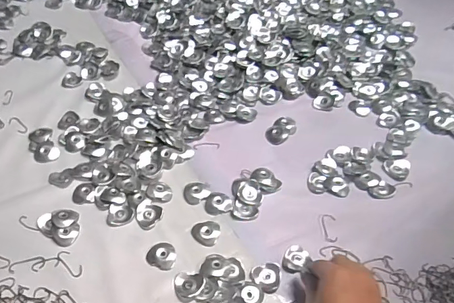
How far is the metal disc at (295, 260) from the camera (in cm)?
51.1
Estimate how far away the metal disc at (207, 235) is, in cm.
54.1
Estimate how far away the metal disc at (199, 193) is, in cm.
58.1
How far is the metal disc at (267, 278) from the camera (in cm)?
50.1
